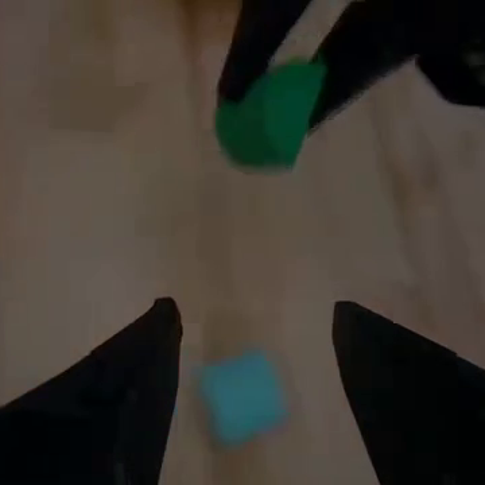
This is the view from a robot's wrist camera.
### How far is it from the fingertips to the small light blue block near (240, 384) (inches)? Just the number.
3

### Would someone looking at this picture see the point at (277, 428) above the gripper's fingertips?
no

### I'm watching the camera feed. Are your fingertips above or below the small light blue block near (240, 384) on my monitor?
above

